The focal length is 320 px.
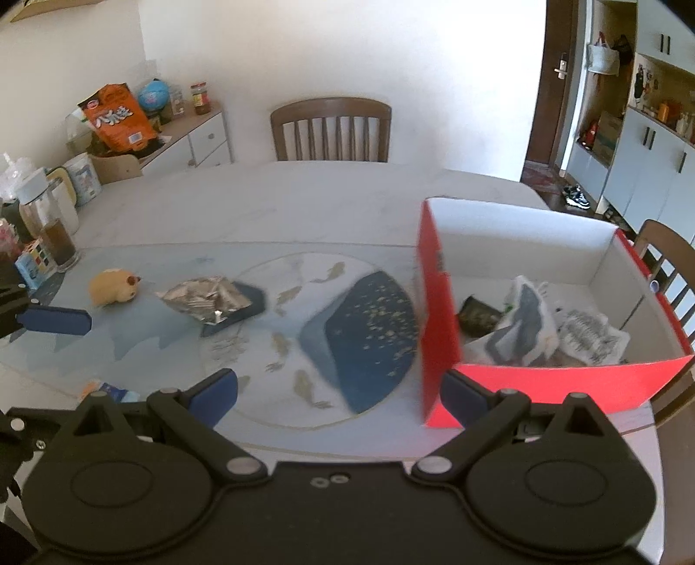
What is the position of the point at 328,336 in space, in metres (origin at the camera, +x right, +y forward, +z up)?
(-0.012, 0.343, -0.041)

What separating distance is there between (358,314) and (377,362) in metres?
0.066

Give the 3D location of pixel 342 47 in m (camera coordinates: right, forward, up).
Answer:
(0.009, 0.934, 0.921)

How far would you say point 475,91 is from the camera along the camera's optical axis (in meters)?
0.987

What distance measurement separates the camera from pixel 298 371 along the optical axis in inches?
12.33

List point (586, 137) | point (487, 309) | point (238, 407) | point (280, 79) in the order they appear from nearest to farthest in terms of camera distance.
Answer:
point (238, 407), point (487, 309), point (280, 79), point (586, 137)

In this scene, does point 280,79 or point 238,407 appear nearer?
point 238,407

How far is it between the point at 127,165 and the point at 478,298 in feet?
2.958

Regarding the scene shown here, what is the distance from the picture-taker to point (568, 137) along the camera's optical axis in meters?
2.118

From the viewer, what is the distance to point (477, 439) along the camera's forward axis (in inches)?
2.64

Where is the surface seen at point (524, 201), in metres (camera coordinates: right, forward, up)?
(0.367, 0.549, 0.192)

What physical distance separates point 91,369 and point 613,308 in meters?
0.673

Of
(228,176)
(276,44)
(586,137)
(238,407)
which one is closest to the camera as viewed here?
(238,407)

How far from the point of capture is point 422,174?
0.613m

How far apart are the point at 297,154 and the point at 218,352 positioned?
3.486 feet

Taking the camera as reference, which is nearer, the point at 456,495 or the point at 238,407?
the point at 456,495

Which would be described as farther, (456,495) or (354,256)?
(354,256)

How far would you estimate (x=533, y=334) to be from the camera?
26.7cm

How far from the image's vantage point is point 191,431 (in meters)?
0.070

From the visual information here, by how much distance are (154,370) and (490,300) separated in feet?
1.317

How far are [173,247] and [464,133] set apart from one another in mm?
1175

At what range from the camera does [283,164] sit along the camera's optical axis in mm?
663

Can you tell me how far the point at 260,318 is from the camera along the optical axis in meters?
0.364
